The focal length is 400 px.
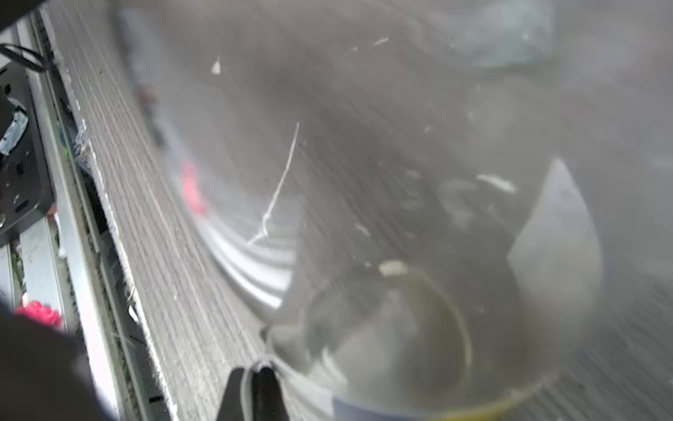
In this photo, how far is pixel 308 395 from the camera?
16.8 cm

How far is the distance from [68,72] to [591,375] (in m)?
0.388

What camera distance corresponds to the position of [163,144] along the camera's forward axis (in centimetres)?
23.9

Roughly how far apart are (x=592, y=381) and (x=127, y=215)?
0.226m

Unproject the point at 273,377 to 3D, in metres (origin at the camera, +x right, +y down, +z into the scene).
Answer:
(-0.015, 0.034, 0.091)

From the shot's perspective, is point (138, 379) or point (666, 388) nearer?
point (666, 388)

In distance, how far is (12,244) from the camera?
0.751 ft

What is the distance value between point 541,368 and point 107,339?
0.190 m

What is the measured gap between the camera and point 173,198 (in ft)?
0.744

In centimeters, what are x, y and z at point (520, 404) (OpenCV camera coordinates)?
(6.0, 6.0, 16.0)

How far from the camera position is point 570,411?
0.517 ft

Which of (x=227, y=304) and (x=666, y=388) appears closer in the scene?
(x=666, y=388)

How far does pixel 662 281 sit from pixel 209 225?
0.186m

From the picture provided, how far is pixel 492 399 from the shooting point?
163 mm

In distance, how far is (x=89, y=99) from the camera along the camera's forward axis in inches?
11.07

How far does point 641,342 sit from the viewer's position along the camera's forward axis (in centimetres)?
16.3

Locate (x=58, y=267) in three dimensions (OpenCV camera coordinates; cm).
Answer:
(-16.7, 3.3, 21.6)

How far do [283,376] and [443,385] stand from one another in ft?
0.202

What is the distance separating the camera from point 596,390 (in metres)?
0.159

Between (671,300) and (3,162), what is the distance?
1.233ft
